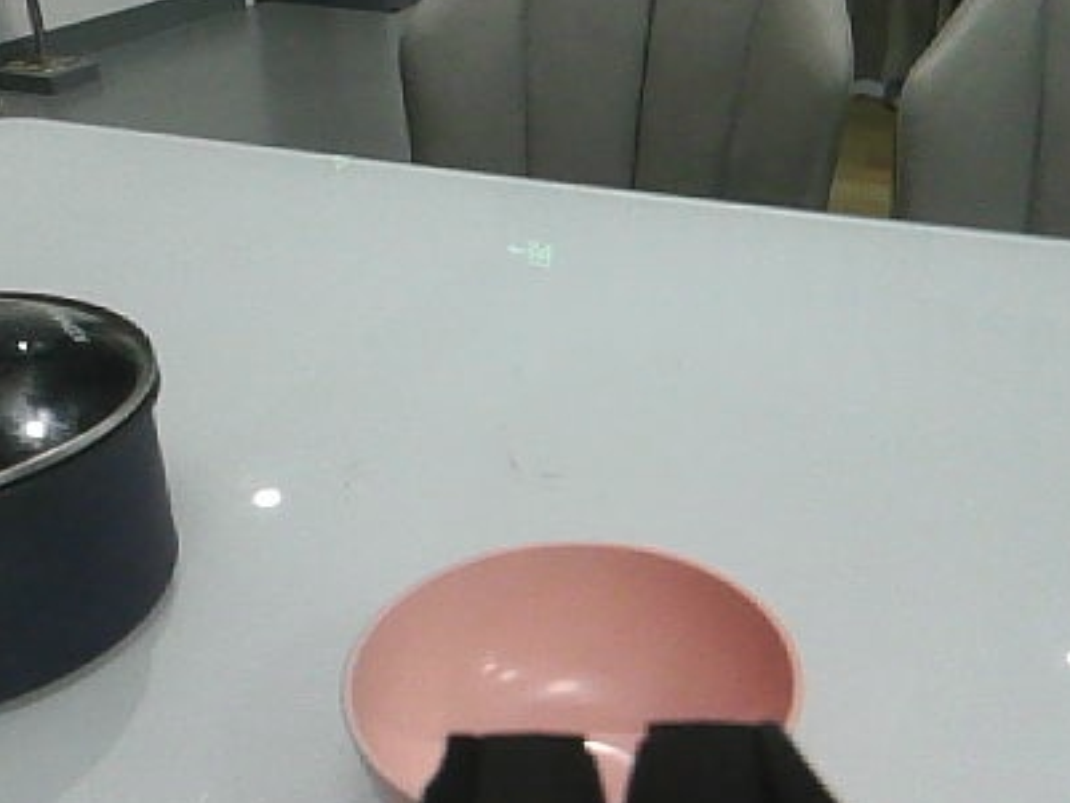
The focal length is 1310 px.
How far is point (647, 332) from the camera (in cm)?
72.8
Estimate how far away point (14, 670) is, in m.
0.454
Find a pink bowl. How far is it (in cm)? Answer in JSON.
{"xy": [572, 654], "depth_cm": 44.0}
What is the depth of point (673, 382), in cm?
67.3
